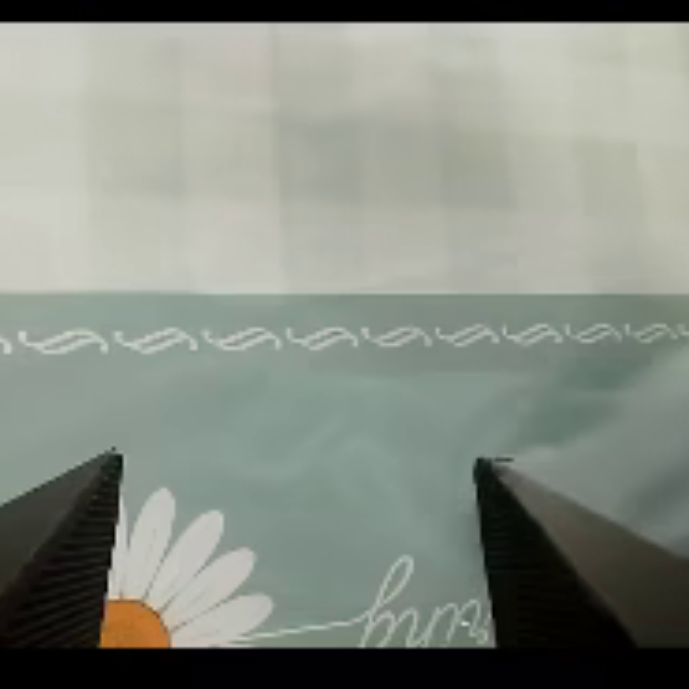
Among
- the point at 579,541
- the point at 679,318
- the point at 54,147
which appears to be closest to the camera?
the point at 579,541

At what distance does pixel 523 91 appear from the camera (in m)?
0.43

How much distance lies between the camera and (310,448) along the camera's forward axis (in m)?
0.35

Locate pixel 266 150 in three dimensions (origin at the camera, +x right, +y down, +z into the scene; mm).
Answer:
(-32, -80, 370)

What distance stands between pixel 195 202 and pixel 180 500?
116mm

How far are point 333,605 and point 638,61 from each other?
0.32m

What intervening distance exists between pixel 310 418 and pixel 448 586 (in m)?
0.09

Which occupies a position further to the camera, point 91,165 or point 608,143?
point 608,143

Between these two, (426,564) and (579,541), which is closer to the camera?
(579,541)

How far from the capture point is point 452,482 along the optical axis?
378mm

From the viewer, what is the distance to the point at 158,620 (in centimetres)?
31.7

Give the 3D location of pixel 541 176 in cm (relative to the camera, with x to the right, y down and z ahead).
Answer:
(9.3, -7.9, 42.7)

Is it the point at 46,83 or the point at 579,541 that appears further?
the point at 46,83

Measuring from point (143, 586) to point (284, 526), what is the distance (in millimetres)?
58

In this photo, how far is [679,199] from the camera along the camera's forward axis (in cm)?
46.2

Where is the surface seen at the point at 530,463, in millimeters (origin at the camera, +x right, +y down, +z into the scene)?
(81, 52, 395)

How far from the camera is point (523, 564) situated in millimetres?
106

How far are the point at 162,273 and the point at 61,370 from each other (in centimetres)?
5.4

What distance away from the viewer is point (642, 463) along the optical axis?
1.380 feet

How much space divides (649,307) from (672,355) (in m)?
0.03

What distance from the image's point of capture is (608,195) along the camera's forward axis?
44.2 centimetres

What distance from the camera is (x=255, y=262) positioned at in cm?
35.9

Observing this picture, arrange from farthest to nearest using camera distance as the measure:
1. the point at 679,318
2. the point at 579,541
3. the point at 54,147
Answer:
the point at 679,318 → the point at 54,147 → the point at 579,541
